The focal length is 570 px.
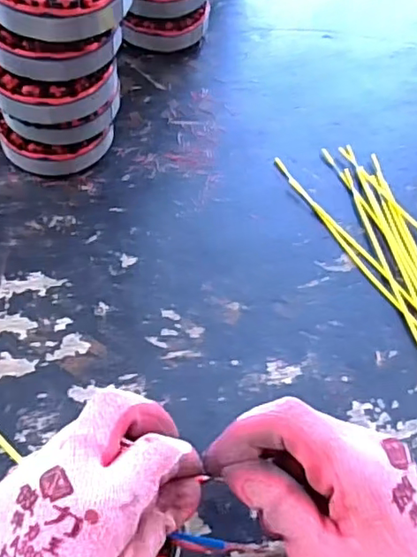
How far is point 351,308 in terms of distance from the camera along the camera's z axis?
1.342ft

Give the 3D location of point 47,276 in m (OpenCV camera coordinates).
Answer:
(-0.112, -0.002, 0.398)

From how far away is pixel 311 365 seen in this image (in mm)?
384

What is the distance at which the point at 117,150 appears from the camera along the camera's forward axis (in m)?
0.453

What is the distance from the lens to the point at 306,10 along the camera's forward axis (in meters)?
0.551

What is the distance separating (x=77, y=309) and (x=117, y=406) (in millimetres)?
133

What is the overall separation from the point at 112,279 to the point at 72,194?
8.1cm

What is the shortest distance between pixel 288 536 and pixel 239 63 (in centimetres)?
39.4

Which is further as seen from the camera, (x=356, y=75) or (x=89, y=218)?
(x=356, y=75)

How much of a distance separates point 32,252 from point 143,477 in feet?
0.686

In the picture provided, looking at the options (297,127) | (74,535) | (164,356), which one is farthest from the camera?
(297,127)

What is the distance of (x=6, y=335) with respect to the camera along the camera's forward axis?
14.74 inches

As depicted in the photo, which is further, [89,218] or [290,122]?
[290,122]

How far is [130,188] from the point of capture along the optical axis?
439 millimetres

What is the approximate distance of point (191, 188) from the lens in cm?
44.2

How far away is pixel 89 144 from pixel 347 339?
0.232 m

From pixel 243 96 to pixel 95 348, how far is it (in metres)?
0.258

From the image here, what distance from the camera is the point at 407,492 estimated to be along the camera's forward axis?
0.828 feet

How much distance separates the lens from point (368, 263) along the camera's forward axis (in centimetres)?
42.4

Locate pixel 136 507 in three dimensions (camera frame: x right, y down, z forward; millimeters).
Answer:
(-30, 91, 245)

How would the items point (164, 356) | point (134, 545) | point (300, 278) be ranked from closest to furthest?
point (134, 545) < point (164, 356) < point (300, 278)

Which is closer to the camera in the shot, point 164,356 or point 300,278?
point 164,356

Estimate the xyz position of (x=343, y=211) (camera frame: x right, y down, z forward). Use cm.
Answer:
(10.4, -5.2, 44.6)
